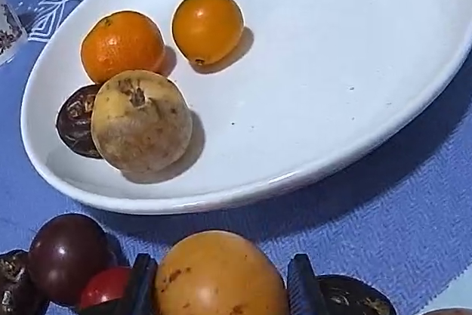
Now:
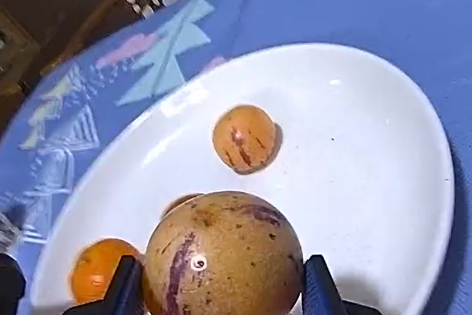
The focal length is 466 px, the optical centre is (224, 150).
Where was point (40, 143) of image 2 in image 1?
out of view
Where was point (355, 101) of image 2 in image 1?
out of view
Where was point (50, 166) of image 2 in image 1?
out of view
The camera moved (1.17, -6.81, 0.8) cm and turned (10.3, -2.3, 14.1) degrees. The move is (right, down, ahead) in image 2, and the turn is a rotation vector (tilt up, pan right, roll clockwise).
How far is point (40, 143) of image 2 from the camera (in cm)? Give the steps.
Same point in image 1: out of view, so can't triangulate
Depth ≈ 50.6 cm
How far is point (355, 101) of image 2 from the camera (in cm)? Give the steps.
Same point in image 1: out of view, so can't triangulate
Depth ≈ 25.0 cm
